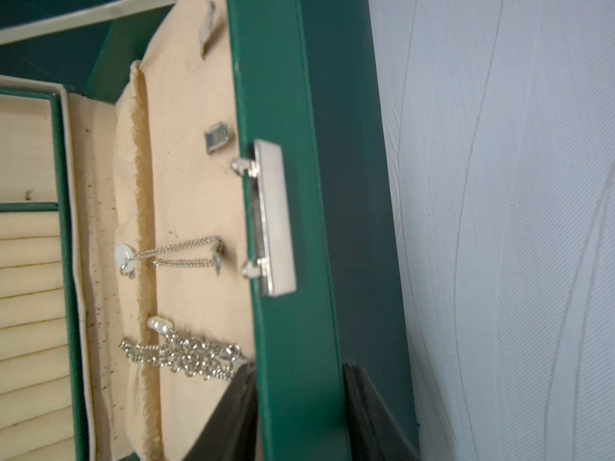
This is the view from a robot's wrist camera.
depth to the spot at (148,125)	0.158 m
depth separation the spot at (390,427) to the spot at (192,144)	0.057 m
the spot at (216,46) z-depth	0.106 m
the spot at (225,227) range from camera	0.118 m
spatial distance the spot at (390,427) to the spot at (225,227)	0.089 m
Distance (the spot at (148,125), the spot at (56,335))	0.146 m
